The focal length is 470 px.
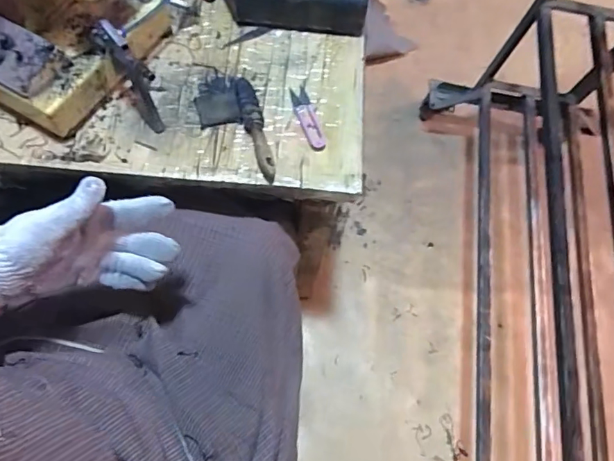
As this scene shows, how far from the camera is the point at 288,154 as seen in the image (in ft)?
1.91

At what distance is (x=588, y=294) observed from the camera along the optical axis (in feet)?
3.00

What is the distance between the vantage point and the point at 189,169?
0.57 meters

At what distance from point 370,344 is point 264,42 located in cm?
63.6

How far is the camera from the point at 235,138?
1.925ft

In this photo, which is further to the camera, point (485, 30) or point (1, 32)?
point (485, 30)

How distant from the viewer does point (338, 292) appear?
1029 mm

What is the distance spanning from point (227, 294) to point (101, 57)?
0.31 meters

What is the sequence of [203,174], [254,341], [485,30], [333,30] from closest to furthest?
[254,341]
[203,174]
[333,30]
[485,30]

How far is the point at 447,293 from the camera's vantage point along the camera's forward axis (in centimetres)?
103.7

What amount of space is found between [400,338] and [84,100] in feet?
2.44

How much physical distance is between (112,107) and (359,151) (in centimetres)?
31.4

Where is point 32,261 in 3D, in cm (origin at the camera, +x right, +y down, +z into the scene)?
(-21.5, 2.4, 36.8)

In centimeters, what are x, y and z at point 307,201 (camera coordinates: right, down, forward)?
(0.0, -3.9, 63.9)

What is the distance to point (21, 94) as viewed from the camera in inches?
20.46

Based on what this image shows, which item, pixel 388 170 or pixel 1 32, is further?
pixel 388 170

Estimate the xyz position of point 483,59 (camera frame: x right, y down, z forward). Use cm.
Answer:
(47.5, -45.9, 126.7)

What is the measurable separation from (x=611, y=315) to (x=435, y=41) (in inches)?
32.23

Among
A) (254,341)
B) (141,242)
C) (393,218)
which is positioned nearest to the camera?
(141,242)

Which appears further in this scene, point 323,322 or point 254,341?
point 323,322

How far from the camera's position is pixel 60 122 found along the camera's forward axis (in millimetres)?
538

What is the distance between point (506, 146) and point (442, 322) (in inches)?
20.00

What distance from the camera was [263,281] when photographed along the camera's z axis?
0.57 meters
